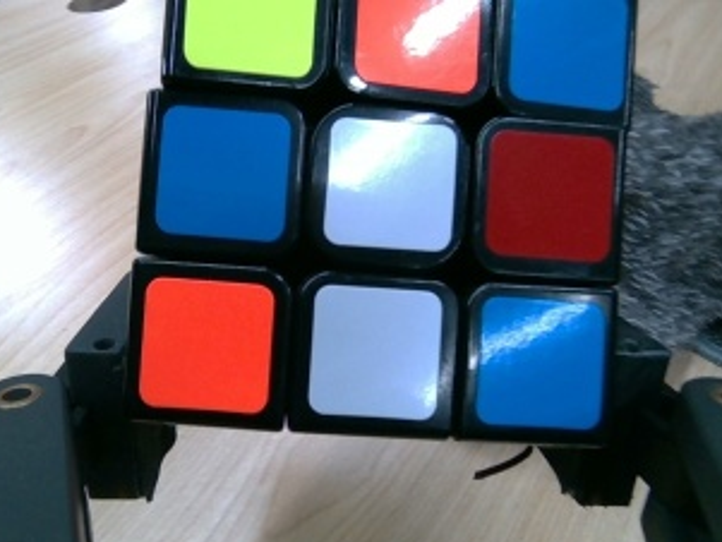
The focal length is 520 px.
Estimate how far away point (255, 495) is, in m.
0.146
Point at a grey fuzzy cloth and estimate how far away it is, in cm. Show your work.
Location: (706, 257)
Opposite edges: (704, 355), (715, 113)
Apparent size = √((715 - 704)² + (355 - 113)²) = 242 px
Actual size ≈ 7.7 cm
Depth = focal length × actual size / apparent size = 520 × 7.7 / 242 = 16.5 cm
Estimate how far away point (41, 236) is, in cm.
22.8
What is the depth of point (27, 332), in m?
0.191
